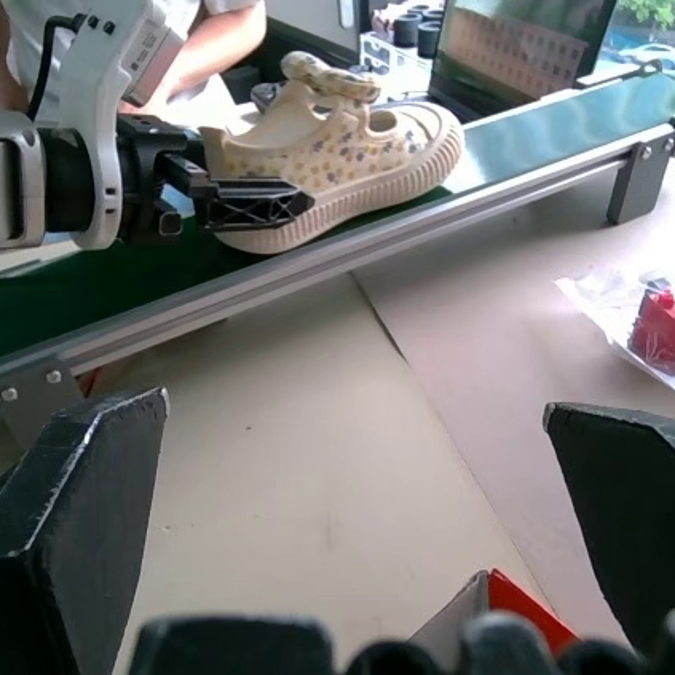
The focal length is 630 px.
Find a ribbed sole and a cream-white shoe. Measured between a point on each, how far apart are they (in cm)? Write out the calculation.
Ribbed sole: at (402, 184), depth ~ 39.0 cm
Cream-white shoe: at (363, 158), depth ~ 37.5 cm
Offset in the image plane ~ 2.8 cm
Depth offset = 39.0 - 37.5 = 1.5 cm
Straight-line distance = sqrt(offset in the image plane**2 + depth offset**2) = sqrt(2.8**2 + 1.5**2) = 3.2 cm
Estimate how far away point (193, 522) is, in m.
0.31
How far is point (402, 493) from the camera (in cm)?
31.8
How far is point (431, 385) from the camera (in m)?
0.38
